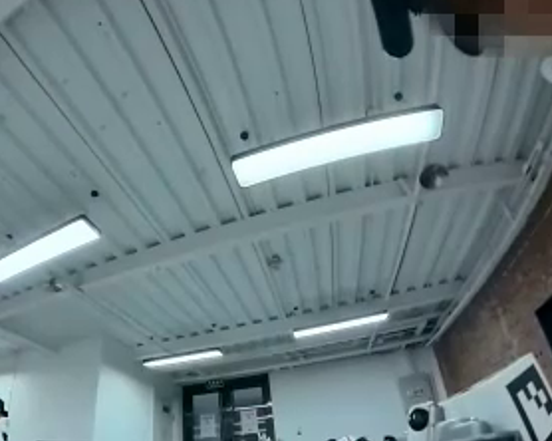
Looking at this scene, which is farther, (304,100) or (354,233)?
(354,233)

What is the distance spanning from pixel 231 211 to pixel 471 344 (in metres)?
3.776

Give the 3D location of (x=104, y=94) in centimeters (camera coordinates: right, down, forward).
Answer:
(-97.5, -81.8, 166.4)

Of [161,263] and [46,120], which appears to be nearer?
[46,120]

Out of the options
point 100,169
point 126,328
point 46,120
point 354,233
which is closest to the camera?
point 46,120

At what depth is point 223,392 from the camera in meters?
4.252

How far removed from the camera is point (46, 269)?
2.511 metres

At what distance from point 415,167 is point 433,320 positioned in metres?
3.384

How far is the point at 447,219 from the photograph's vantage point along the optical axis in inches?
122.32

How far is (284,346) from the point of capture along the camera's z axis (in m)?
4.314

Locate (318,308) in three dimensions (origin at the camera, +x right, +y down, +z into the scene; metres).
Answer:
(0.618, 1.192, 4.075)

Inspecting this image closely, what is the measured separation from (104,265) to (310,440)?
4.005 m

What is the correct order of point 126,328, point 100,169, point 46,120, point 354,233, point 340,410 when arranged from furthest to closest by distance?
point 340,410
point 126,328
point 354,233
point 100,169
point 46,120

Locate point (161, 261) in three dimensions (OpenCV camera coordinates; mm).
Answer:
(-992, 324, 2500)

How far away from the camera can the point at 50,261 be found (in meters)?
2.449

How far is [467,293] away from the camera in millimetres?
3606

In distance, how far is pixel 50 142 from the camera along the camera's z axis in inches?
68.26

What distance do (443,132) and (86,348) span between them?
4698mm

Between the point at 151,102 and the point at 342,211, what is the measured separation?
158.1cm

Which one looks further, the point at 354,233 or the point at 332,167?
the point at 354,233

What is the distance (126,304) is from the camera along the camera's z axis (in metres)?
3.275

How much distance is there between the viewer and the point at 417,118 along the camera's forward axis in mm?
1718

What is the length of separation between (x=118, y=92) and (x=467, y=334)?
484.5cm
